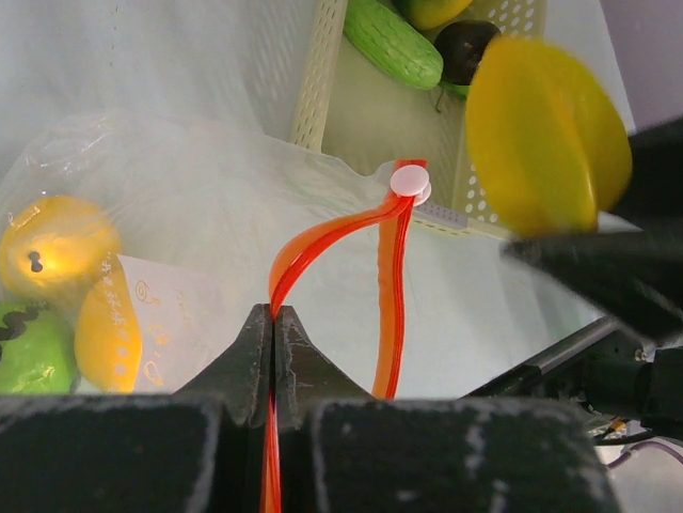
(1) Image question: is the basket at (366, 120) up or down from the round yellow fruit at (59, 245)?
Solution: up
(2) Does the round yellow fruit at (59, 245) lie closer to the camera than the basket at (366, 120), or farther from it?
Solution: closer
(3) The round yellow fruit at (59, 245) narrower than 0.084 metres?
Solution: yes
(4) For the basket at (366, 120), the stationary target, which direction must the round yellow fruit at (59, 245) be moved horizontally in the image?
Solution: right
